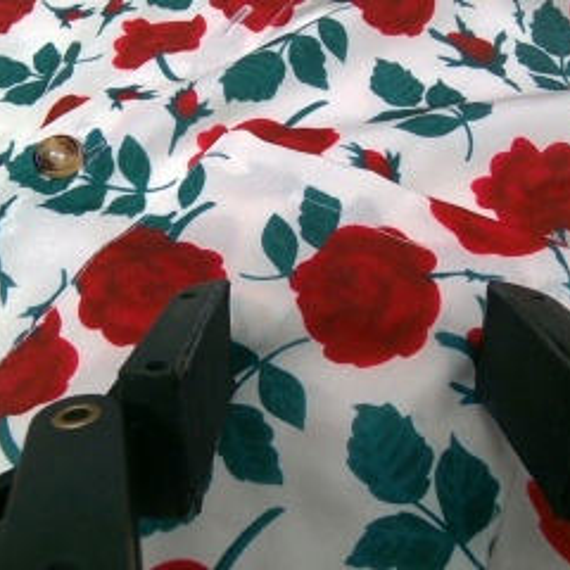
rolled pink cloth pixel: Not found.
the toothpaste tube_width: Not in this picture.
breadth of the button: 0.013 m.
